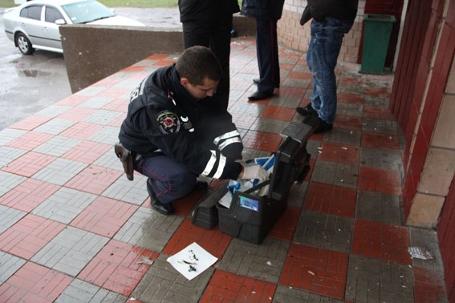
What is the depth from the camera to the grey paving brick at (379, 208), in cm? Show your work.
Edges: (356, 204), (401, 211)
Actual span parallel to the image plane ≈ 34.8 cm
Span in the image = √((401 - 356)² + (211 - 204)²) = 46 px
Focal length ≈ 380 px
Distance = focal length × actual span / span in the image = 380 × 34.8 / 46 = 287.5 cm
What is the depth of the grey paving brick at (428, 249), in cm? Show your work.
Edges: (425, 229), (426, 268)
Actual span parallel to the image plane ≈ 26.1 cm
Span in the image = √((426 - 425)² + (268 - 229)²) = 39 px
Distance = focal length × actual span / span in the image = 380 × 26.1 / 39 = 254.3 cm
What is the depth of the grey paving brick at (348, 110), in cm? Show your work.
Edges: (337, 108), (363, 110)
Actual span parallel to the image plane ≈ 32.0 cm
Span in the image = √((363 - 337)² + (110 - 108)²) = 26 px
Distance = focal length × actual span / span in the image = 380 × 32.0 / 26 = 467.7 cm
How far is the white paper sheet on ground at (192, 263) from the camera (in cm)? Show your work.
Edges: (166, 261), (218, 258)
Actual span parallel to the image plane ≈ 33.6 cm
Span in the image = √((218 - 166)² + (261 - 258)²) = 52 px
Distance = focal length × actual span / span in the image = 380 × 33.6 / 52 = 245.5 cm
